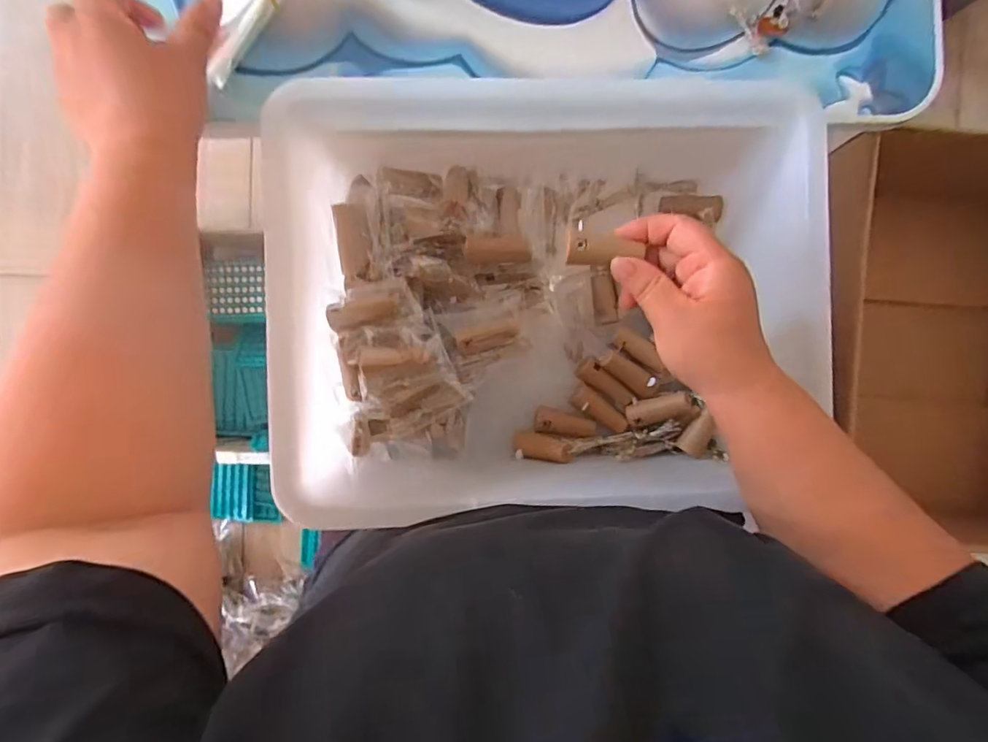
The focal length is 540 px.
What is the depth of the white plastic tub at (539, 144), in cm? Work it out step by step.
Opposite edges: (266, 304), (830, 304)
Real span ≈ 42.3 cm
Span in the image = 830 - 266 = 564 px
Distance = focal length * real span / span in the image = 540 * 42.3 / 564 = 40.5 cm
